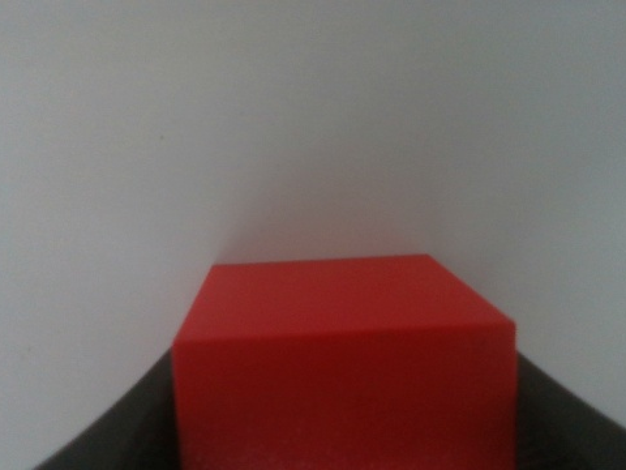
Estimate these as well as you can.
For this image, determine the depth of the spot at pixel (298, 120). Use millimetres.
133 millimetres
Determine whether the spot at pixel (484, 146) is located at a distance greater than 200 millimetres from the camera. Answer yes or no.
no
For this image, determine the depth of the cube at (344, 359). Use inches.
3.6 inches
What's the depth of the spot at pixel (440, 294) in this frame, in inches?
4.4 inches
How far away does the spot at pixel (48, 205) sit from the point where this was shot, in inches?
5.2 inches
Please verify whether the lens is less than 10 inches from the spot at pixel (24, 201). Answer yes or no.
yes
